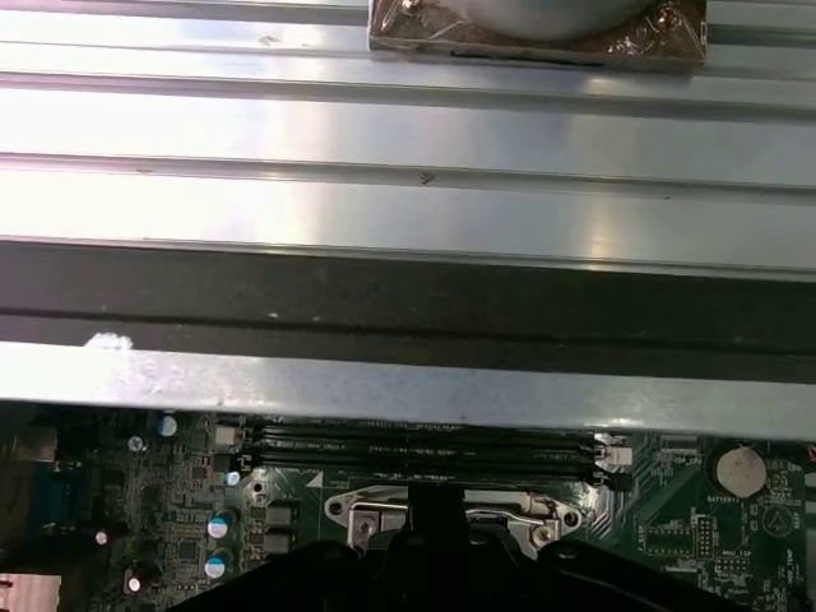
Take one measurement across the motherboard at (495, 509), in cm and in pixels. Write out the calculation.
Real size ≈ 30.5 cm
Edge pixels: (26, 509), (803, 509)
Size in pixels = 803 − 26 = 777 px
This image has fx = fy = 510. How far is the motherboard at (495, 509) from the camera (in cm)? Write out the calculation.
Distance = focal length × real size ÷ size in pixels = 510 × 30.5 ÷ 777 = 20.0 cm
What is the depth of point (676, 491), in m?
0.203
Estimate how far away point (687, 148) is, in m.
0.242
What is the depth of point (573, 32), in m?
0.230
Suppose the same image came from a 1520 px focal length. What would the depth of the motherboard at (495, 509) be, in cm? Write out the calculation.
Distance = focal length × real size ÷ size in pixels = 1520 × 30.5 ÷ 777 = 59.7 cm
